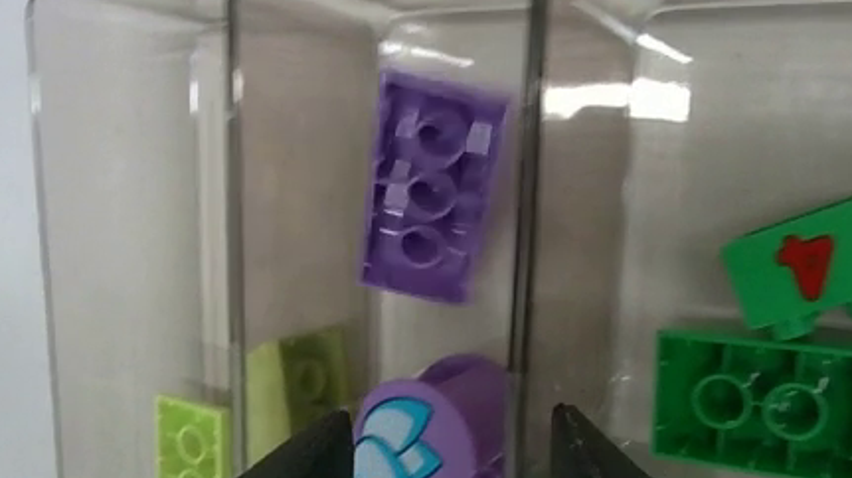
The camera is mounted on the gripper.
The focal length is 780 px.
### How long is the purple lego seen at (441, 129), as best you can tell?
5.6 cm

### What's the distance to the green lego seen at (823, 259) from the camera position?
15.7 cm

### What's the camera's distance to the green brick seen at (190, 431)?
27.0 cm

